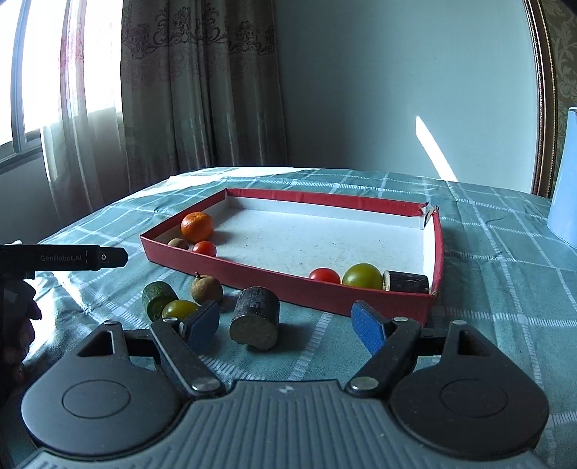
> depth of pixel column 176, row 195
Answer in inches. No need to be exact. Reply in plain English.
In camera coordinates, pixel column 176, row 195 has a depth of 22 in.
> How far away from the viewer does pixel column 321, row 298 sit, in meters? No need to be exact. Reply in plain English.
From where the picture was taken, pixel column 321, row 298 is about 0.21 m away.
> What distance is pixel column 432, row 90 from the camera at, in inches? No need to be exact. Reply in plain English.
The range from the camera to pixel column 432, row 90 is 33 in.
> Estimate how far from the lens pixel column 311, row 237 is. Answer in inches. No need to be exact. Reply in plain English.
The distance from the camera to pixel column 311, row 237 is 13 in.
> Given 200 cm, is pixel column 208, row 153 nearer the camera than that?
Yes
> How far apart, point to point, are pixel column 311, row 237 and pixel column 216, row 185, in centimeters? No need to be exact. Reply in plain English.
The Euclidean distance from pixel column 311, row 237 to pixel column 216, row 185 measures 36 cm.
